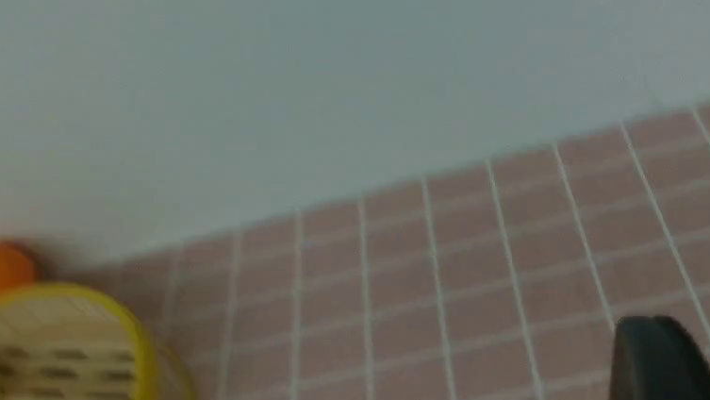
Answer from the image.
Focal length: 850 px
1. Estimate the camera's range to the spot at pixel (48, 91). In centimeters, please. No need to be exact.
roughly 54 centimeters
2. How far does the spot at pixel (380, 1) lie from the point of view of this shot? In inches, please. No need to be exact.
roughly 20 inches
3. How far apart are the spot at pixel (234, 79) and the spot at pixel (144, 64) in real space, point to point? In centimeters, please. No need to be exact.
roughly 5 centimeters
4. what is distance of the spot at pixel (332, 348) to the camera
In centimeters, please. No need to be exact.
roughly 54 centimeters
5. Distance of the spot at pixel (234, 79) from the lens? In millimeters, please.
roughly 540 millimeters
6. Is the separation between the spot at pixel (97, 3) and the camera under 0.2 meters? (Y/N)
N
